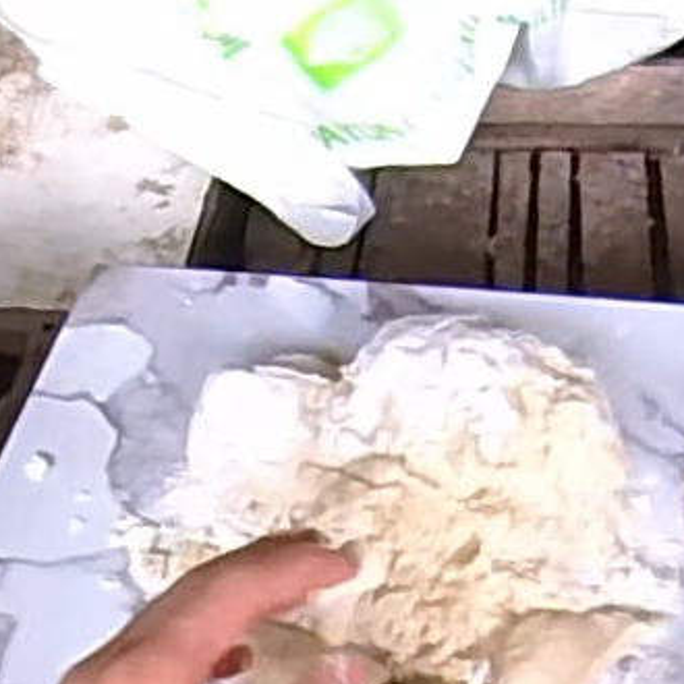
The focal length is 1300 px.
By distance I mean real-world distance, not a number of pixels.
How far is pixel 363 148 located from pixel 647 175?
1.361 ft

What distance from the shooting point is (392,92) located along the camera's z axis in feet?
3.222

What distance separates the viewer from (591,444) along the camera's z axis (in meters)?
0.506

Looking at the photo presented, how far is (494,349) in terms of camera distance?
0.509 metres

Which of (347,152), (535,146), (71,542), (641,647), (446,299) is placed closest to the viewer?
(641,647)

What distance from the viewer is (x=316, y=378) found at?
1.744ft

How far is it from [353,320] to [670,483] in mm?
163

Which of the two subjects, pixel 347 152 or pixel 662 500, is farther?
pixel 347 152

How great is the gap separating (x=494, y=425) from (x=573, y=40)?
0.606m

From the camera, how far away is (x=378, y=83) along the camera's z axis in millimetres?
983

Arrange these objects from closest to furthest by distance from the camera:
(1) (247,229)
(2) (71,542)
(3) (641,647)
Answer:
(3) (641,647) < (2) (71,542) < (1) (247,229)

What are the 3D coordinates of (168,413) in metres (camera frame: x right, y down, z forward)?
(-0.076, 0.031, 0.569)

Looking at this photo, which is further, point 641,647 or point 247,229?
point 247,229

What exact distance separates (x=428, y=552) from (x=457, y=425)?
0.047 meters

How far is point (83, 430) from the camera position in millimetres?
565

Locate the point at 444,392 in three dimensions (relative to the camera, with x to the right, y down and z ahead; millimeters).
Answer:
(39, 19, 495)

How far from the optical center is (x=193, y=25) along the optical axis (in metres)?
1.018

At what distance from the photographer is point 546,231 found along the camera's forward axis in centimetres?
120.8

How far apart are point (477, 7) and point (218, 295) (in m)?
0.441

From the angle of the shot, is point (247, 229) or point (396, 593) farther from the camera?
point (247, 229)

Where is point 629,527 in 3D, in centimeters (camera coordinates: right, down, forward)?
(11.0, 7.1, 50.7)

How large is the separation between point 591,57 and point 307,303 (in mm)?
530

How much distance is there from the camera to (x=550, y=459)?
49.8cm
